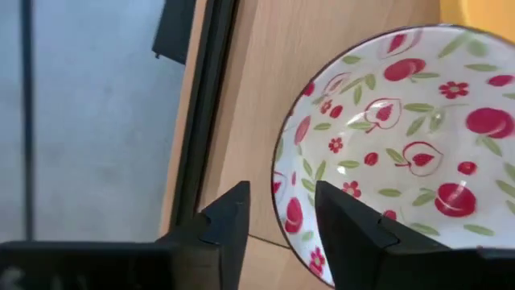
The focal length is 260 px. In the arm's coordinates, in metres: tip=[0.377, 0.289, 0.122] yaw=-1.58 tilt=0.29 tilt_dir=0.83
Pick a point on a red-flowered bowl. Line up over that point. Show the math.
Red-flowered bowl: pixel (399, 124)
Going straight down, the gripper lands at: (289, 179)
Gap right in the picture ≈ 0.059 m
Gap up in the picture ≈ 0.026 m
Picture right, in the arm's axes = (cos(yaw), sin(yaw)) = (cos(-1.58), sin(-1.58)) = (-0.009, -1.000)
Picture up, in the arm's axes = (-sin(yaw), cos(yaw)) = (1.000, -0.009)
Move = gap right × picture right + gap up × picture up = 0.059 × (-0.009, -1.000) + 0.026 × (1.000, -0.009) = (0.025, -0.059) m
New position = tip + move = (0.377, 0.289) + (0.025, -0.059) = (0.402, 0.230) m
Length of the move = √(0.025² + (-0.059)²) = 0.064 m
Lined up already (within 0.02 m)? 0.064 ≥ 0.02, so no
